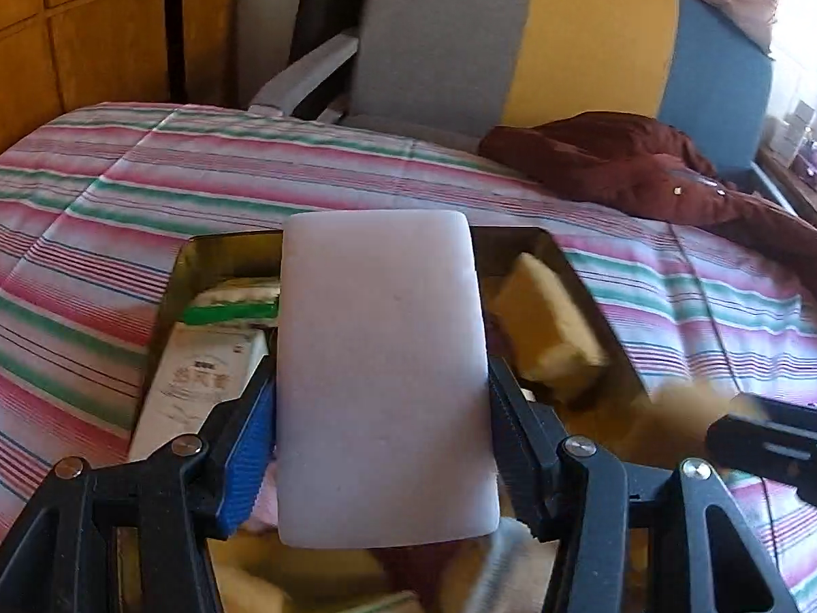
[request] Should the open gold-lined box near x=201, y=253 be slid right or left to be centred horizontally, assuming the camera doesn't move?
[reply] right
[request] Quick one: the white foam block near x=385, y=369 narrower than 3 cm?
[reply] No
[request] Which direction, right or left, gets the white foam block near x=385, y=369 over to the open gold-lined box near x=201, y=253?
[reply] left
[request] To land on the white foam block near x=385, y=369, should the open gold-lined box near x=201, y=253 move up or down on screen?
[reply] down
